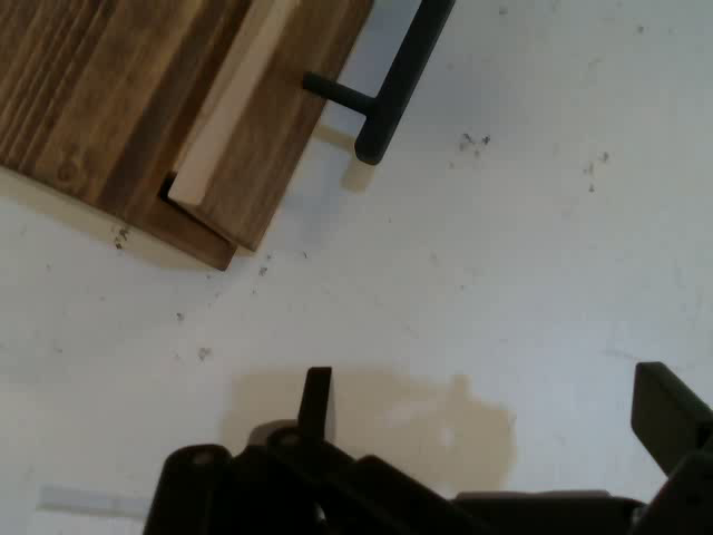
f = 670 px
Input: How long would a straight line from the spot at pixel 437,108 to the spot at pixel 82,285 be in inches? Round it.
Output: 10 inches
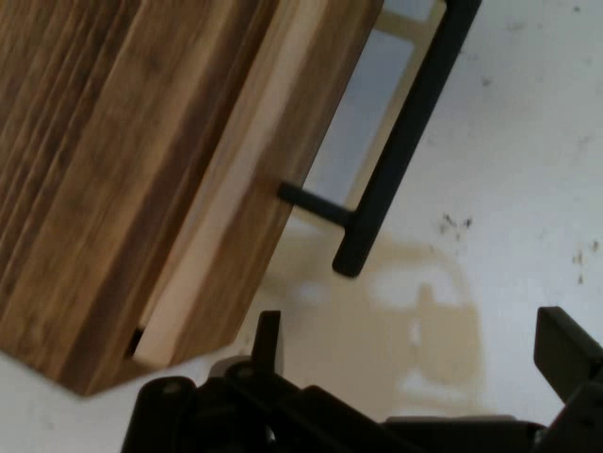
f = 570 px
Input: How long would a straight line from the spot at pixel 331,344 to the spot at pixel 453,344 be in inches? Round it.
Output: 3 inches
